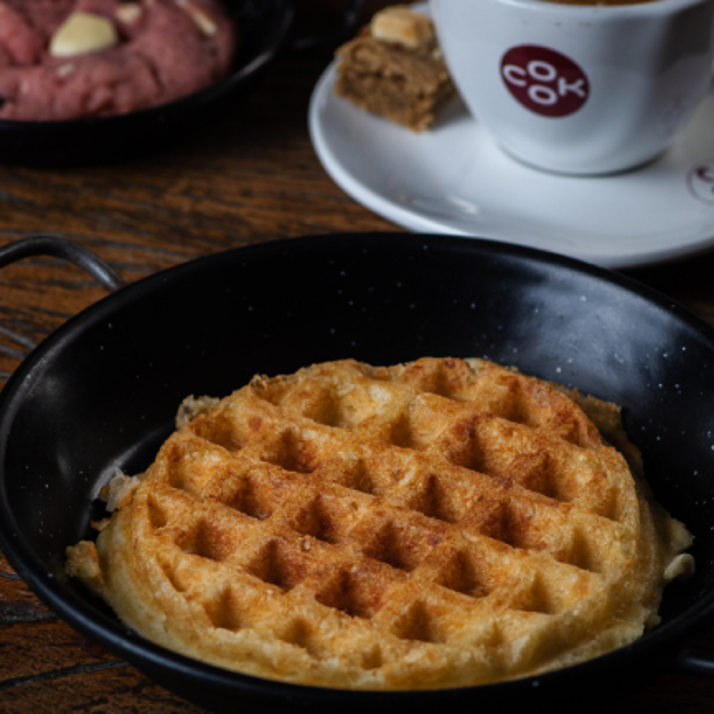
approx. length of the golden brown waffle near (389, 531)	4.9 inches
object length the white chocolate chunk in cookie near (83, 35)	0.8 inches
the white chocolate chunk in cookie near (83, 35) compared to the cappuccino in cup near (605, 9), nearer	the cappuccino in cup
